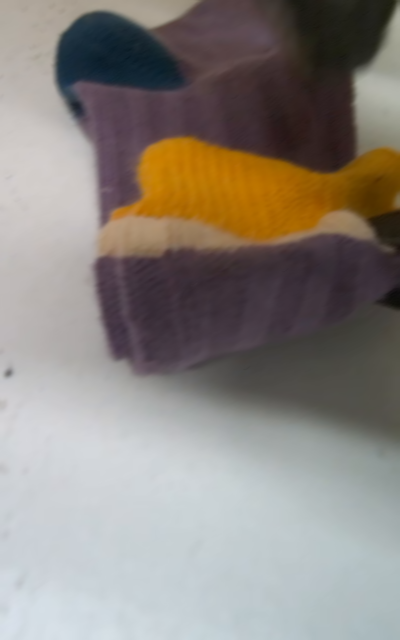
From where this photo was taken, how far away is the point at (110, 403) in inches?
about 3.1 in
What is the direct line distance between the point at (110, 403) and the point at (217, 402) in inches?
about 0.9 in
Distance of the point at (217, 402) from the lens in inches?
about 3.4 in
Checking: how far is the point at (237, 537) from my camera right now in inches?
about 3.0 in
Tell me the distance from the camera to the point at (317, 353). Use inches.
about 3.8 in
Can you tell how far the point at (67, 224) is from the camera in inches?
about 3.6 in
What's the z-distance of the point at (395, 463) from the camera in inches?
about 3.6 in
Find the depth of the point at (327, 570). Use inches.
about 3.1 in
